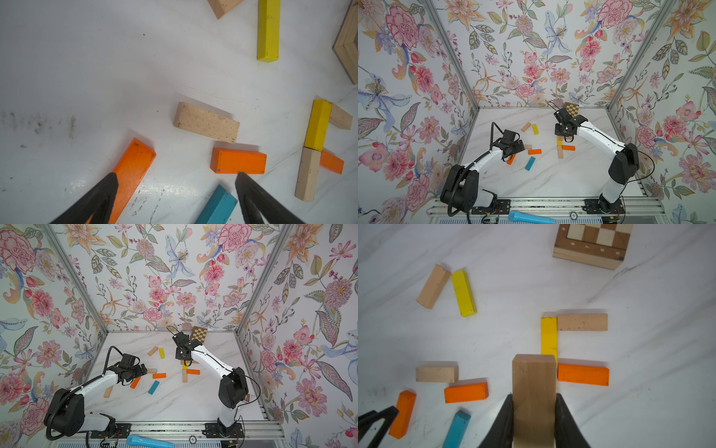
Estimate the left/right move needed to align the gripper with the teal block located at column 216, row 207. (Unit: m)
Answer:
0.051 meters to the right
For alignment with the short orange block located at column 239, row 160, would you move the gripper left or right?
Answer:
right
For alignment with the long orange block located at column 133, row 167, what lateral step should the arm take? (Unit: m)
Answer:
0.045 meters to the left
